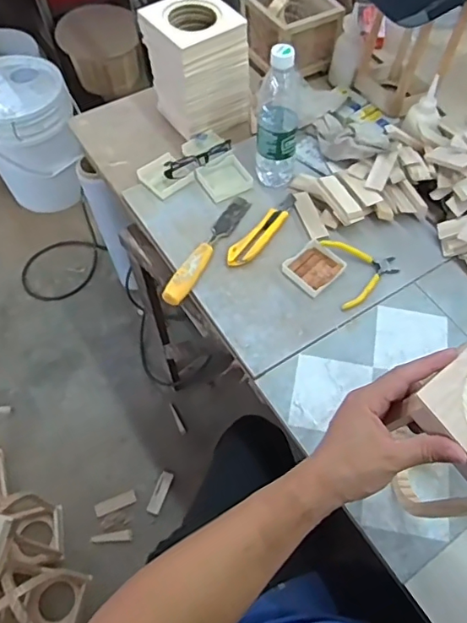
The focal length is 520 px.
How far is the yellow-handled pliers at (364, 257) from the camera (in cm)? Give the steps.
Edges: (325, 239), (348, 310)
True size across the line of sight ≈ 11.5 cm
Apparent size = √((348 − 325)² + (310 − 239)²) = 75 px
Depth = focal length × true size ÷ apparent size = 520 × 11.5 ÷ 75 = 79.7 cm
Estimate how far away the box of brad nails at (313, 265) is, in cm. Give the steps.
Edges: (297, 254), (330, 284)
True size across the line of sight ≈ 7.0 cm
Apparent size = √((330 − 297)² + (284 − 254)²) = 45 px
Depth = focal length × true size ÷ apparent size = 520 × 7.0 ÷ 45 = 80.9 cm
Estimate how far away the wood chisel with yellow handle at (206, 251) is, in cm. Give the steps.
Edges: (242, 198), (167, 303)
True size across the line of sight ≈ 20.1 cm
Apparent size = √((242 − 167)² + (303 − 198)²) = 129 px
Depth = focal length × true size ÷ apparent size = 520 × 20.1 ÷ 129 = 81.0 cm
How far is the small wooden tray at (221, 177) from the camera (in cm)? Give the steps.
Edges: (203, 190), (245, 168)
True size across the line of sight ≈ 8.0 cm
Apparent size = √((245 − 203)² + (190 − 168)²) = 47 px
Depth = focal length × true size ÷ apparent size = 520 × 8.0 ÷ 47 = 88.5 cm
